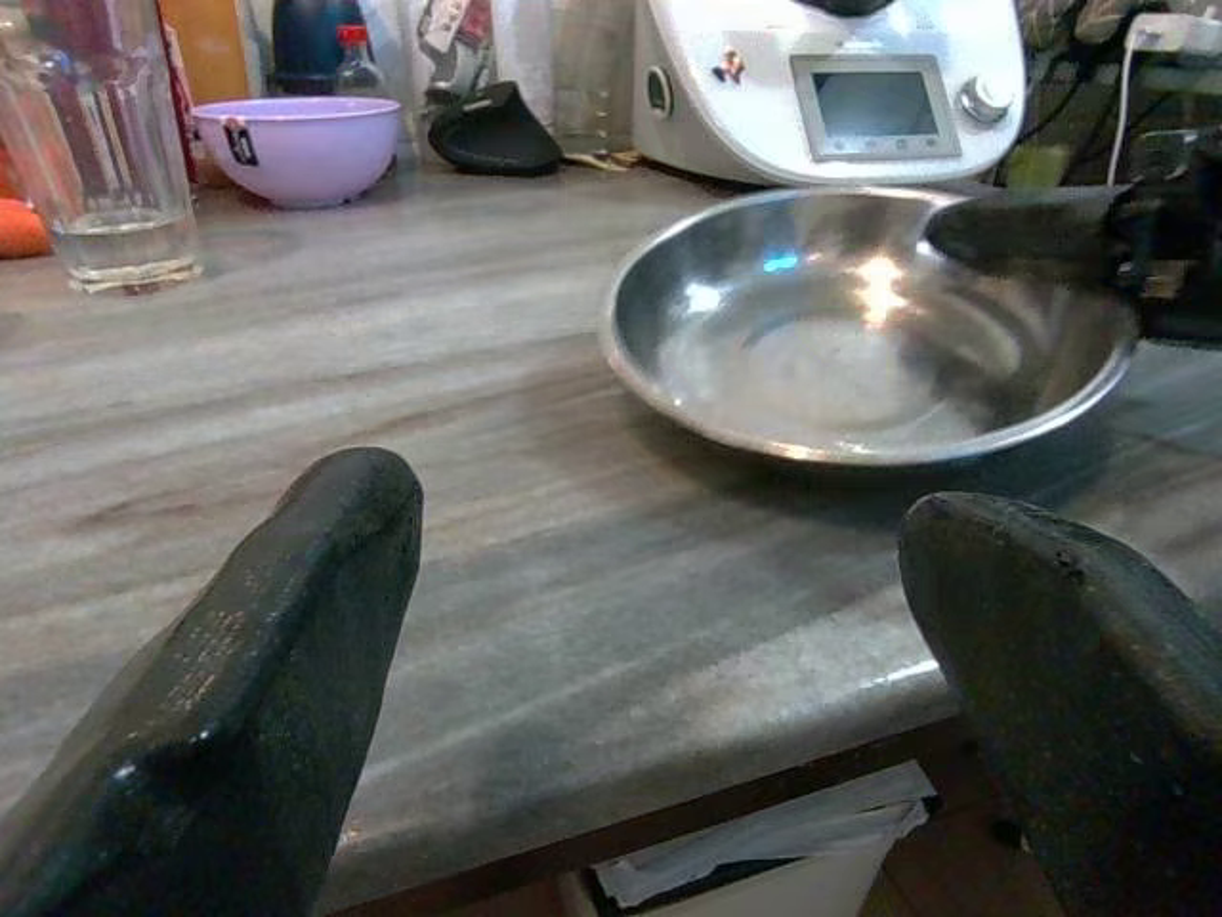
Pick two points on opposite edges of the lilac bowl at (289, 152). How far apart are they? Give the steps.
Physical span ≈ 11.7 cm
Opposite edges: (210, 155), (393, 149)
Apparent span = √((393 − 210)² + (155 − 149)²) = 183 px
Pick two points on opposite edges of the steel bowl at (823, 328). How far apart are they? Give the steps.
Physical span ≈ 15.0 cm
Opposite edges: (602, 328), (1137, 328)
Apparent span = 1137 − 602 = 535 px
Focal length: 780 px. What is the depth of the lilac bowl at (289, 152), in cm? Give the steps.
Depth = focal length × physical span / apparent span = 780 × 11.7 / 183 = 49.9 cm
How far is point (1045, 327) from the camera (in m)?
0.249
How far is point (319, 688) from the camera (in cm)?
6.9
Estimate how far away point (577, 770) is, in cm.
13.8
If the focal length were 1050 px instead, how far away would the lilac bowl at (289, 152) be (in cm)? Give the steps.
Depth = focal length × physical span / apparent span = 1050 × 11.7 / 183 = 67.1 cm
